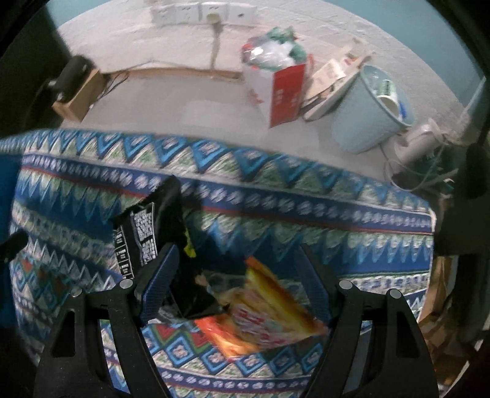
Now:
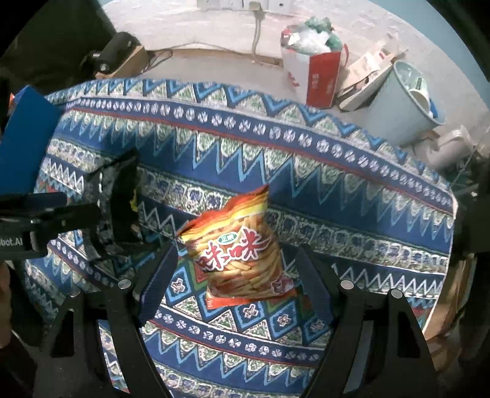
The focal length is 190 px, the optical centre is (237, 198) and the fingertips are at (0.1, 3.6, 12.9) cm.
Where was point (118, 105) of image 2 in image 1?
[73, 169]
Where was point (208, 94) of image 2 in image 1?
[171, 156]
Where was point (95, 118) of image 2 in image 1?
[52, 182]
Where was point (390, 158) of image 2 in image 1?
[371, 202]
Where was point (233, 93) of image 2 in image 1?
[202, 155]
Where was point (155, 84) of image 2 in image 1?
[110, 142]
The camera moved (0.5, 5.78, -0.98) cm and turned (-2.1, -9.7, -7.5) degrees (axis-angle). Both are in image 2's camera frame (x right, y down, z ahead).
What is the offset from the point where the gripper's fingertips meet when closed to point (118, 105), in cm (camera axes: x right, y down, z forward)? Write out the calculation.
Match in image 1: (73, 169)
Lens distortion: too large to triangulate
Estimated depth ≈ 18.4 cm
Right of the camera ≈ -15.2 cm
Down from the camera ≈ -11.8 cm
Offset = (right, down, depth) − fingertips = (-15.2, -11.8, 18.4) − (0.1, 3.6, 12.9) = (-15.3, -15.4, 5.5) cm
Would closing now pinch that exact spot? no
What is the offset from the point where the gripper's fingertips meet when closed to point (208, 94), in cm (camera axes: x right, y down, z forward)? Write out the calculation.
Match in image 1: (171, 156)
Lens distortion: too large to triangulate
Estimated depth ≈ 16.8 cm
Right of the camera ≈ -2.9 cm
Down from the camera ≈ -10.4 cm
Offset = (right, down, depth) − fingertips = (-2.9, -10.4, 16.8) − (0.1, 3.6, 12.9) = (-3.0, -14.0, 3.9) cm
Would closing now pinch that exact spot? no
